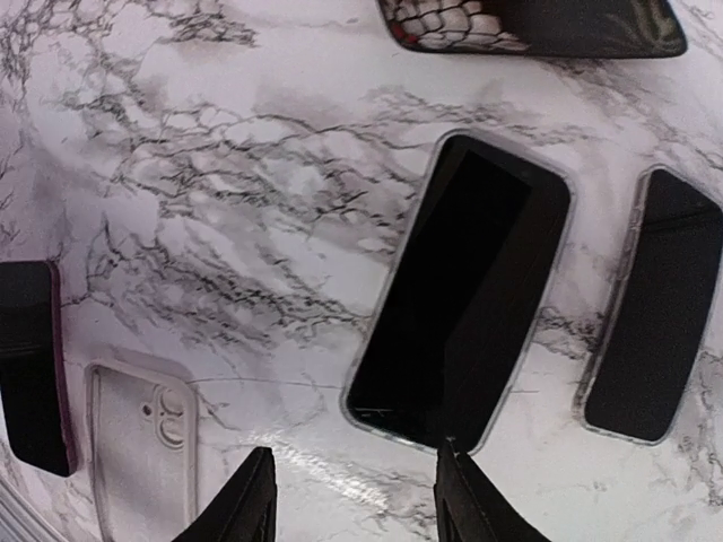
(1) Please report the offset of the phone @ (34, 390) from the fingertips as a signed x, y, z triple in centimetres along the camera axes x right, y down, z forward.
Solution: (-21.1, 2.9, 9.5)
